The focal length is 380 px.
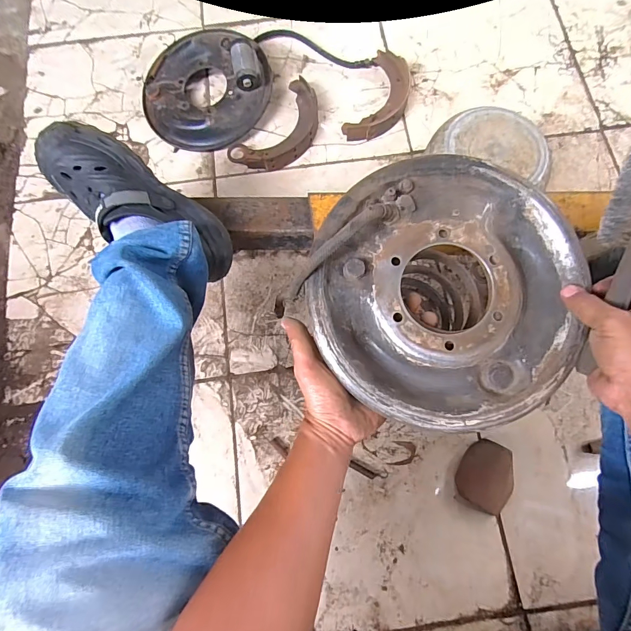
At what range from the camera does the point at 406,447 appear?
2.065 feet

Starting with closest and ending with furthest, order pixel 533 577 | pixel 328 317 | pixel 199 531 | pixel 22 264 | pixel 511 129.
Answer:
pixel 199 531 → pixel 328 317 → pixel 533 577 → pixel 511 129 → pixel 22 264

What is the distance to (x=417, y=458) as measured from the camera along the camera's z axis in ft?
2.049

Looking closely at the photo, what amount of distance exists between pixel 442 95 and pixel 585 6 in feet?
1.327

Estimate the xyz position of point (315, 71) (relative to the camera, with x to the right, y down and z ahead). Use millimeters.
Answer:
(1, -524, 822)

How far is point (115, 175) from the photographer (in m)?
0.475

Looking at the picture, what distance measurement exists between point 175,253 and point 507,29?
35.53 inches

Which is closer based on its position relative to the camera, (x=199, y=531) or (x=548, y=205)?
(x=199, y=531)

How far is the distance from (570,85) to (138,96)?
35.90 inches

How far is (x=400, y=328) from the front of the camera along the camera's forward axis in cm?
37.6

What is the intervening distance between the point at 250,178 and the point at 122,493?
62.0 centimetres

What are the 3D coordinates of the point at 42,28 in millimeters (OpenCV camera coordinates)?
(-603, -635, 847)

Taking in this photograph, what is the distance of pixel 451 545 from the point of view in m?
0.588

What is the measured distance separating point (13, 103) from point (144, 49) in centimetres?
29.3

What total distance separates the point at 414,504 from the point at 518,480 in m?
0.175

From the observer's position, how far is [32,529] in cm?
25.1

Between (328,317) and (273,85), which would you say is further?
(273,85)

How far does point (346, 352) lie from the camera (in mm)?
373

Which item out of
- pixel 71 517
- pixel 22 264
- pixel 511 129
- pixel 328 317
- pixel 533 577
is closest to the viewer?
pixel 71 517

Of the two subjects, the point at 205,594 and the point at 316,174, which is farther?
the point at 316,174

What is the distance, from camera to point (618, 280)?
342mm

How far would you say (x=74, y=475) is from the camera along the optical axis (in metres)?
0.279

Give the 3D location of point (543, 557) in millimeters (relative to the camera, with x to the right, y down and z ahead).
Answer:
(349, 370, 585)
